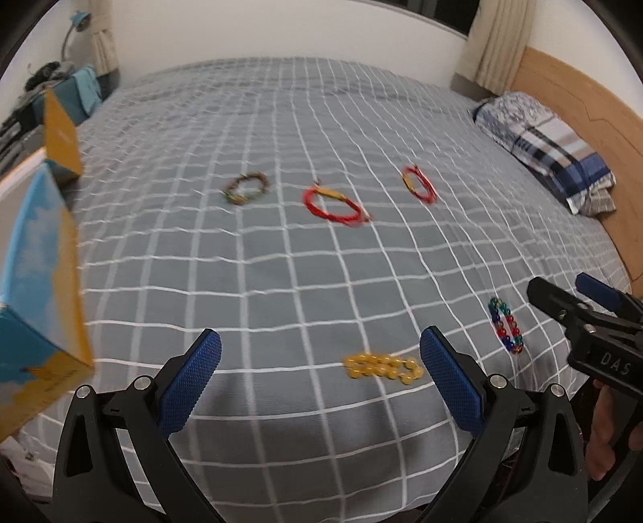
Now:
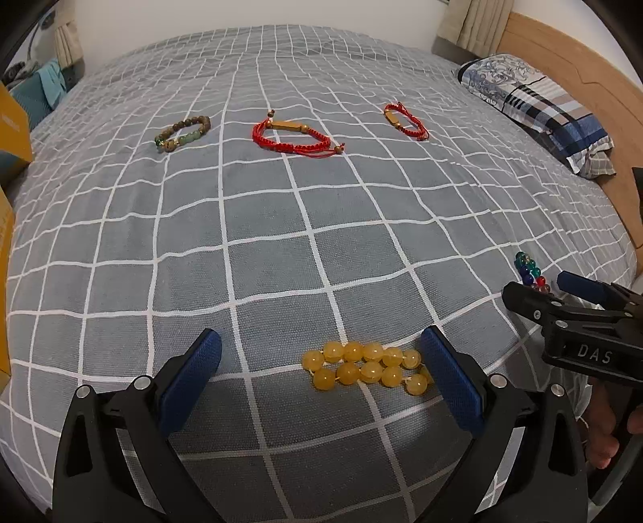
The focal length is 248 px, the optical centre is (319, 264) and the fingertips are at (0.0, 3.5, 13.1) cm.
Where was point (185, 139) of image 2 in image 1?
[250, 196]
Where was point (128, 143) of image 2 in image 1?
[195, 186]
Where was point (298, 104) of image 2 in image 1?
[336, 169]
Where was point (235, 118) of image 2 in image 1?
[288, 180]
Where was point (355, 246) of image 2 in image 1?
[376, 294]
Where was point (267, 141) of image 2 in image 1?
[317, 209]
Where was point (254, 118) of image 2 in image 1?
[303, 182]
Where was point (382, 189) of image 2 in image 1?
[396, 253]
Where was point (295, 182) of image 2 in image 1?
[338, 246]
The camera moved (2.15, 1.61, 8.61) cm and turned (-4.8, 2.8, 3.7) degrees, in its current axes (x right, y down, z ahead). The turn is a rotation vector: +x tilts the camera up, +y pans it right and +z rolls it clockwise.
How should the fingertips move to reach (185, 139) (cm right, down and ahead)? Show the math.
In image 1: (250, 196)
Lens distortion: too large to triangulate
Depth by eye: about 17.9 cm
Right of the camera: about -12.2 cm
Down from the camera: about -11.3 cm
Offset = (right, down, depth) - fingertips = (-12.2, -11.3, 17.9) - (0.0, 3.5, 13.1) = (-12.2, -14.8, 4.8) cm
Is that point where the fingertips would close? no
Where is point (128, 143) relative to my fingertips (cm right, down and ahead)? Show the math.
In image 1: (195, 186)
Lens distortion: too large to triangulate
Depth by eye: about 17.9 cm
Right of the camera: about -20.3 cm
Down from the camera: about -12.9 cm
Offset = (right, down, depth) - fingertips = (-20.3, -12.9, 17.9) - (0.0, 3.5, 13.1) = (-20.3, -16.4, 4.8) cm
Is that point where the fingertips would close? no
